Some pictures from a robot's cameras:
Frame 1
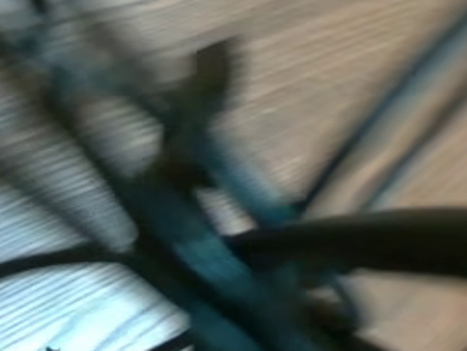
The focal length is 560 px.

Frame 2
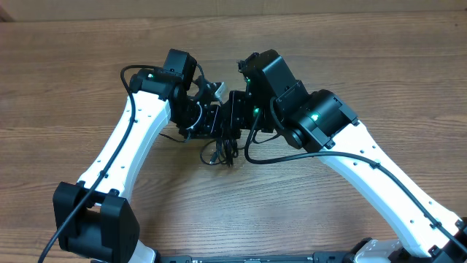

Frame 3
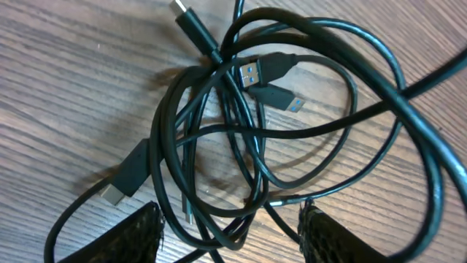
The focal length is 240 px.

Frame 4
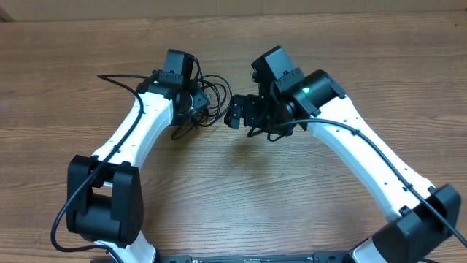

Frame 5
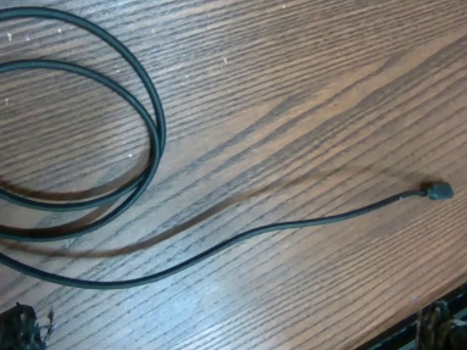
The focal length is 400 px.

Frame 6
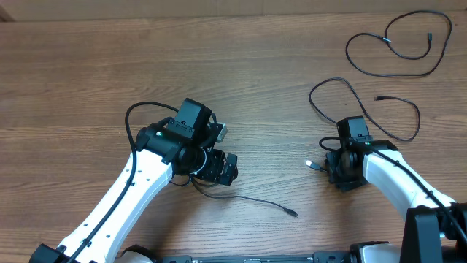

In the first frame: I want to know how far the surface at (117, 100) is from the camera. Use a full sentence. From the lens, the surface at (117, 100) is about 23.0 centimeters away.
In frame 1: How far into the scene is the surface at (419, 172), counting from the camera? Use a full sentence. The camera is separated from the surface at (419, 172) by 32.3 centimeters.
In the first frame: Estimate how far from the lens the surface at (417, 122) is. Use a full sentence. Seen from the camera, the surface at (417, 122) lies at a depth of 31.0 centimeters.
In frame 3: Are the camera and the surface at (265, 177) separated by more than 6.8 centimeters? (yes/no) Yes.
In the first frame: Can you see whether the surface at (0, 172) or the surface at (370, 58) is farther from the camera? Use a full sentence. Comparing how far the surface at (0, 172) and the surface at (370, 58) are from the camera, the farther is the surface at (370, 58).
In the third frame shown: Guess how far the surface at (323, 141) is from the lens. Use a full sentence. The range from the camera to the surface at (323, 141) is 19.4 centimeters.
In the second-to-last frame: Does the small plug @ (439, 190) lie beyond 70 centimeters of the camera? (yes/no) No.
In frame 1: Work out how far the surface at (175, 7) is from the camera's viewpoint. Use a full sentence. The z-distance from the camera to the surface at (175, 7) is 23.0 centimeters.
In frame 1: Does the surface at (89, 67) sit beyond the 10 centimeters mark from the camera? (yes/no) Yes.
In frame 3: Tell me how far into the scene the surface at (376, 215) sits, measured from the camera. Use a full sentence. The range from the camera to the surface at (376, 215) is 22.3 centimeters.
